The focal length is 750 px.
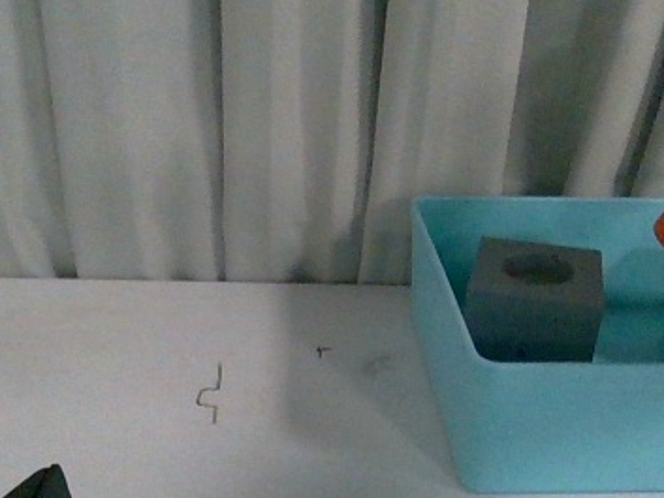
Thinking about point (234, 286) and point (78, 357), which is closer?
point (78, 357)

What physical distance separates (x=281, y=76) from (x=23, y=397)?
302 millimetres

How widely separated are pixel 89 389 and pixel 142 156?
0.19 m

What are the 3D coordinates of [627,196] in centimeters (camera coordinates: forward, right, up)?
(66.7, 25.4, 4.4)

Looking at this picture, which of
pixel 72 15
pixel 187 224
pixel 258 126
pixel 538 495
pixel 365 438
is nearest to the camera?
pixel 538 495

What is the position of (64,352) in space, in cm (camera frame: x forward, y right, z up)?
(56.6, -20.7, -8.0)

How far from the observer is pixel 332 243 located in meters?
0.66

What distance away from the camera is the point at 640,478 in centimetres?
45.3

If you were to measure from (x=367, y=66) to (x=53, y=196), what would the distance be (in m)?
0.28

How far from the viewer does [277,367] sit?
1.846 ft

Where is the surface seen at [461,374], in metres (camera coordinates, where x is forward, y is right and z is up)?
(0.440, 0.076, -0.074)

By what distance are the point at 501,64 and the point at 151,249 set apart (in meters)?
0.32

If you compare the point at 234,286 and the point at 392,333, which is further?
the point at 234,286

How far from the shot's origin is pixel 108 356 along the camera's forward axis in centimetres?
56.7

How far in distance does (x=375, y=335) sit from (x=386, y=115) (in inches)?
6.82

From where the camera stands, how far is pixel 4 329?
1.939ft

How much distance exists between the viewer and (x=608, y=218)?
627 millimetres

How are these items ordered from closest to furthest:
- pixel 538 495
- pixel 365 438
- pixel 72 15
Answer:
1. pixel 538 495
2. pixel 365 438
3. pixel 72 15

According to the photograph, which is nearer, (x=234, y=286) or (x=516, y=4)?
(x=516, y=4)

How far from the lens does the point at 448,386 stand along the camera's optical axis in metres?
0.48

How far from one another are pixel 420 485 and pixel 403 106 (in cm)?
28.6

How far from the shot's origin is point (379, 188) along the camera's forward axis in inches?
24.77

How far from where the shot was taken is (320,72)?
585 millimetres
